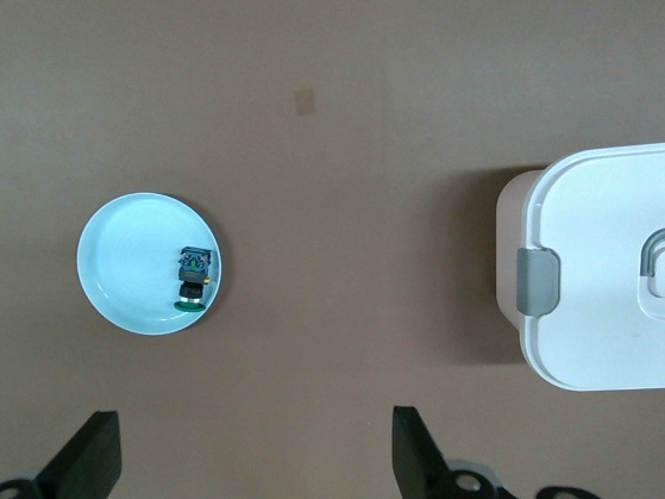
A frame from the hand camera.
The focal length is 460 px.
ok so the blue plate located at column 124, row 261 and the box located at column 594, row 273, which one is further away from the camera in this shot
The blue plate sits farther back.
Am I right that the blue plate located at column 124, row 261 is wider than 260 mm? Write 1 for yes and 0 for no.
0
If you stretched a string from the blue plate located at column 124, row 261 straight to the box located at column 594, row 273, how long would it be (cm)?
I get 52.7 cm.
